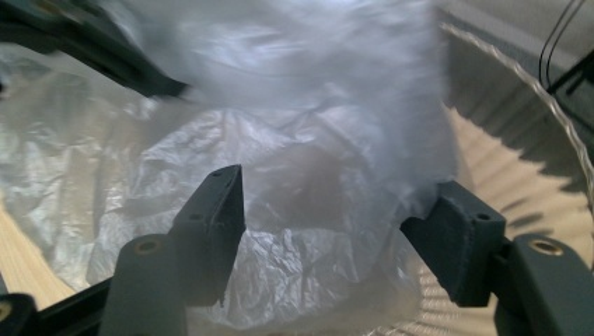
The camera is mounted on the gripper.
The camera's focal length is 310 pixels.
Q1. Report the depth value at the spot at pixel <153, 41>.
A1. 12.2 centimetres

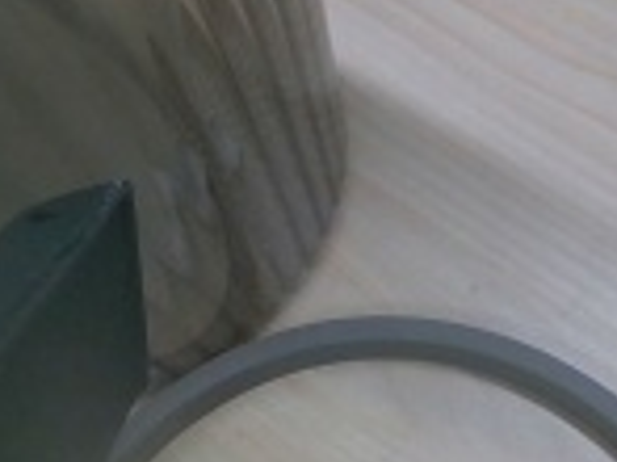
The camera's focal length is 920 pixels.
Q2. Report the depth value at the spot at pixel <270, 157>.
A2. 24.4 centimetres

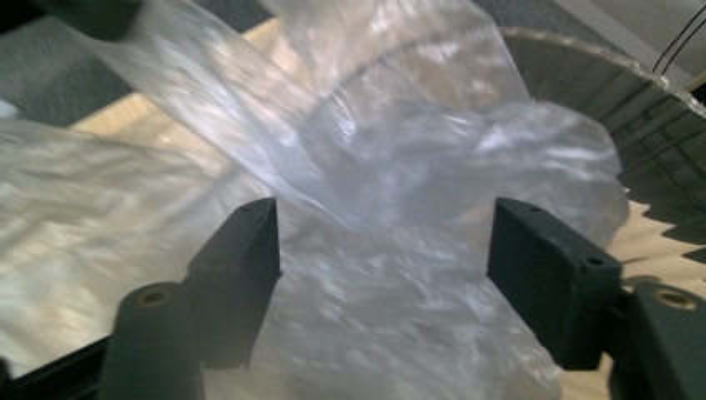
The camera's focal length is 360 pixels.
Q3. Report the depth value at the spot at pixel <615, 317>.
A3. 6.7 centimetres

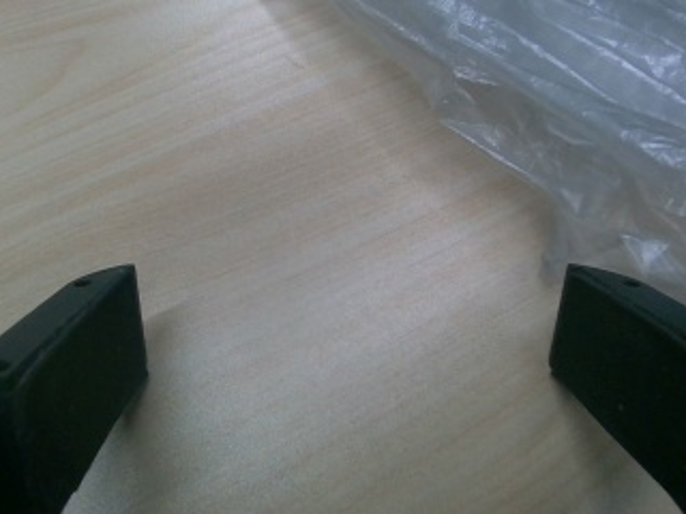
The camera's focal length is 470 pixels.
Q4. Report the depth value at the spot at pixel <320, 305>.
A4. 11.9 centimetres

